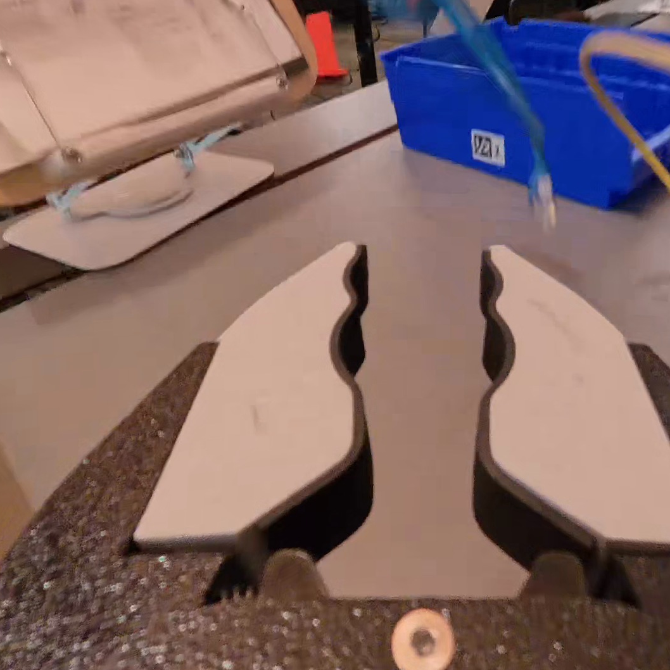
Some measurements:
Report the point-to-point distance between pixel (82, 409) and pixel (252, 337). I need it in meters.

0.28

Let me check the distance from pixel (555, 171) to pixel (379, 549). I need it in meters.

0.35

Assess if pixel (462, 528) is at a larger distance from the camera than pixel (91, 37). Return a boolean.

False

Of the two, pixel (252, 337) and pixel (379, 549), which is closest to the camera?

pixel (252, 337)

Please report the distance between the lens and pixel (555, 171). I need it in meters.

0.42

If I'm looking through this camera, how far away is pixel (501, 437) (meters)?

0.07

Compute the depth of pixel (82, 409) in camera coordinates. I need it in meters.

0.34

what is distance between pixel (91, 37) and pixel (462, 528)
I need it in meters.

0.42

